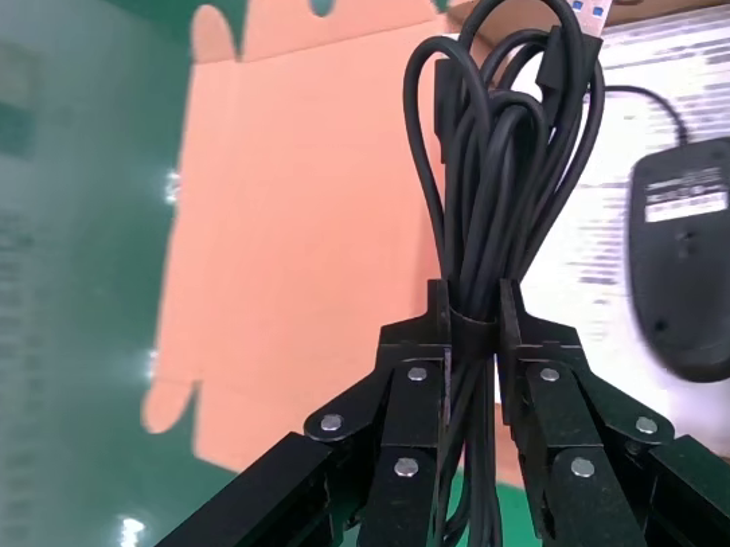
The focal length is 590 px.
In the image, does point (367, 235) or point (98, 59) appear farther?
point (98, 59)

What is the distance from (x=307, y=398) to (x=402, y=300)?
9.5 centimetres

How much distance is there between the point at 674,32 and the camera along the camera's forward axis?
0.841 ft

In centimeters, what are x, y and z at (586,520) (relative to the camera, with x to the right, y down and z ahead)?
(3.2, 3.6, 8.1)

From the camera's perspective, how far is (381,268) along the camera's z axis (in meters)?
0.33

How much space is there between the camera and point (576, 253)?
28.2 centimetres

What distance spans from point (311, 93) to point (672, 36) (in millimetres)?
216

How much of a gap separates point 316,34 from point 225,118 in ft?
0.34

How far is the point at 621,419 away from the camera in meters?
0.10

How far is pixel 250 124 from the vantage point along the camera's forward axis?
0.42 meters

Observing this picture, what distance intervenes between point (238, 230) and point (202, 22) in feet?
0.55

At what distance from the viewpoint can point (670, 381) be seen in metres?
0.25

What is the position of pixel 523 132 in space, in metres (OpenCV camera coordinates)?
(0.041, -0.036, 0.147)

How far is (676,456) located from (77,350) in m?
0.65

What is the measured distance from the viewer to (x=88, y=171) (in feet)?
2.17

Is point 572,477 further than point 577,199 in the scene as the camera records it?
No

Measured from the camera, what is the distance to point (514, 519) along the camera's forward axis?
29.9cm

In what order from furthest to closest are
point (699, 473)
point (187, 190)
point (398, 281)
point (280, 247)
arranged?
point (187, 190)
point (280, 247)
point (398, 281)
point (699, 473)

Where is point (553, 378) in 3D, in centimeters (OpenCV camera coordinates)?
(3.9, 2.2, 11.6)

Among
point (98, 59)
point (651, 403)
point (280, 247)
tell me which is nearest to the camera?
point (651, 403)

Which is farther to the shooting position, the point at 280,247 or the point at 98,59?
the point at 98,59

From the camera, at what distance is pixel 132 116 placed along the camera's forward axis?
1.982 feet

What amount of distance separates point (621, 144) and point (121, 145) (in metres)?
0.51
